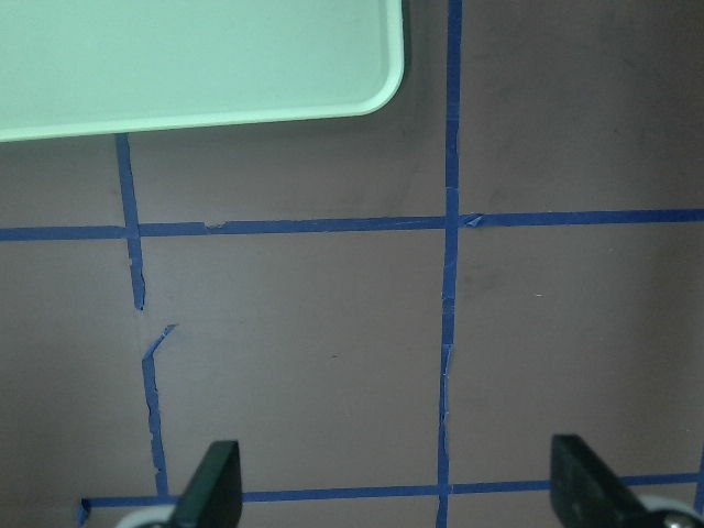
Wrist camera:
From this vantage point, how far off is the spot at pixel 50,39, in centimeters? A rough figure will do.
around 35 cm
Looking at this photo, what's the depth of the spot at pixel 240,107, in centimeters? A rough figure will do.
around 36 cm
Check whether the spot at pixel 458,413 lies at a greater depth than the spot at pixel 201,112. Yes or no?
yes
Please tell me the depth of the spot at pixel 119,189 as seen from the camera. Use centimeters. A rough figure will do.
around 37 cm
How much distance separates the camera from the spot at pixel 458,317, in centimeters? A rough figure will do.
around 41 cm
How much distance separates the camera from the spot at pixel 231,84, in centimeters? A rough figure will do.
around 36 cm
